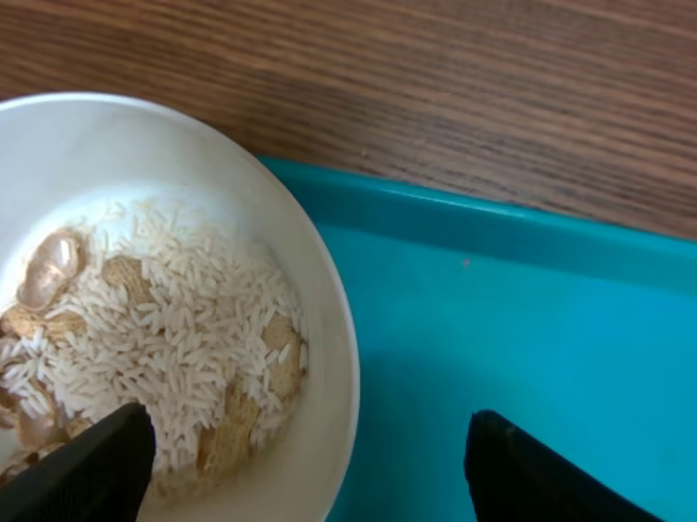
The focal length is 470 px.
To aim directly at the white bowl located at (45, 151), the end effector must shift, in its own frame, up.
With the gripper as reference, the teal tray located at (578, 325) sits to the right.
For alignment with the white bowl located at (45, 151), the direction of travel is left.
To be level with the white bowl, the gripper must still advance 41mm.
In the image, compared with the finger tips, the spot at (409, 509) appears lower.
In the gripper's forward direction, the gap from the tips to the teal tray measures 49mm.
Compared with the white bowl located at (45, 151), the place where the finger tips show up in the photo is lower.
